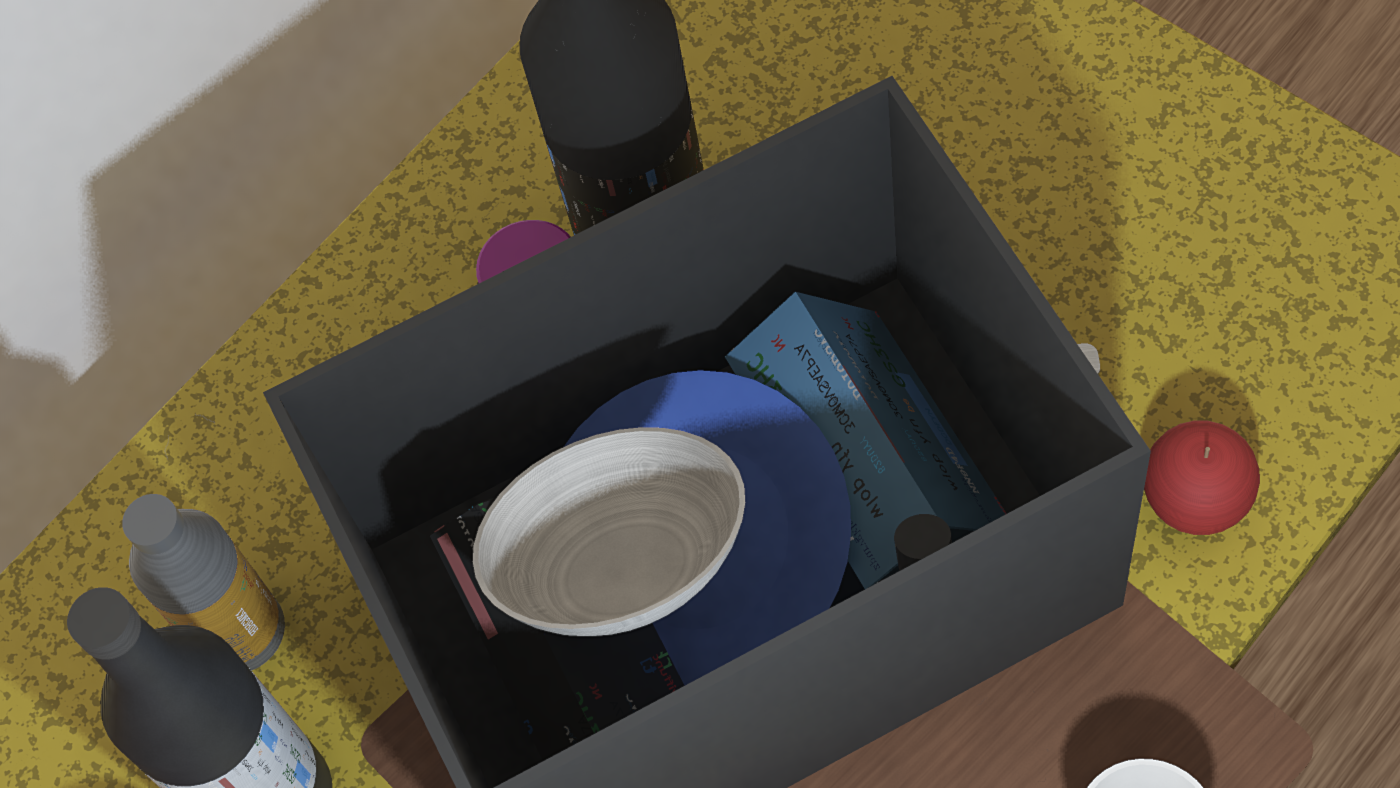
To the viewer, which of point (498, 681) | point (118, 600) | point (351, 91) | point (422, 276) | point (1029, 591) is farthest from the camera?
point (351, 91)

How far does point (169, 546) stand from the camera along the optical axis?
1.26m

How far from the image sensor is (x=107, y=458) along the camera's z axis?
166.2 centimetres

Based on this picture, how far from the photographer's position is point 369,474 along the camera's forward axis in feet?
4.41

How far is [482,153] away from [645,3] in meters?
0.30

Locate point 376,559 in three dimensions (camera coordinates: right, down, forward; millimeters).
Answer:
(-196, 101, 1417)

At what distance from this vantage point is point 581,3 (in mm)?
1232

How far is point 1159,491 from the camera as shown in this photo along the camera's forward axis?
1.34 meters

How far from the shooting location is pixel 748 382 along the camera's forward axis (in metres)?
1.34

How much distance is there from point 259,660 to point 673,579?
0.31 metres

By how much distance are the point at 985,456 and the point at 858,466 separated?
12.8cm

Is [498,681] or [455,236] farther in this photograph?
[455,236]

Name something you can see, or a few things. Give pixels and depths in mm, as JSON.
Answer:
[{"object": "box", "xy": [868, 423], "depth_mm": 1308}, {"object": "bottle", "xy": [189, 704], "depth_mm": 1161}]

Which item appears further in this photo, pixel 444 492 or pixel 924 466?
pixel 444 492

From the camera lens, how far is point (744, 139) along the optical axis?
1.52 metres

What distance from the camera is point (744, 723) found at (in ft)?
3.95

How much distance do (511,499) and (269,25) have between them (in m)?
0.44

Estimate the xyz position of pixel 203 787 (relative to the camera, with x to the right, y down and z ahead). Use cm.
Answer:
(-25.9, 20.5, 121.7)
